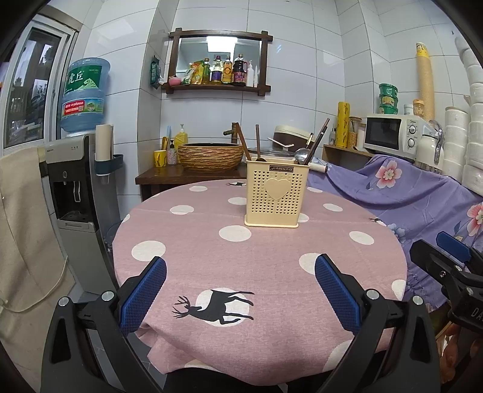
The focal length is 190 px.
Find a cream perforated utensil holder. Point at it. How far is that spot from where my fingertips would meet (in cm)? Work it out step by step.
Where the fingertips would meet: pixel (241, 251), depth ≈ 13.1 cm
Cream perforated utensil holder: pixel (275, 183), depth ≈ 39.8 cm
Forward = object depth − fingertip depth = 39.8 − 13.1 = 26.7 cm
Right of the fingertips ≈ 7.5 cm
Down from the fingertips ≈ -7.8 cm
Straight-line distance = √(forward² + right² + down²) = √(26.7² + 7.5² + (-7.8)²) = 28.8 cm
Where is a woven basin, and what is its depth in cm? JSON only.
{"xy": [203, 157], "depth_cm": 89.4}
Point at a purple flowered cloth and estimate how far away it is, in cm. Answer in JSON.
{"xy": [389, 180], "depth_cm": 68.7}
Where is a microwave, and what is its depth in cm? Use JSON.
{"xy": [389, 134], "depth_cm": 76.8}
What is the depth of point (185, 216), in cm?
47.1
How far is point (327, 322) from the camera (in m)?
0.19
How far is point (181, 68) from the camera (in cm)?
106.1
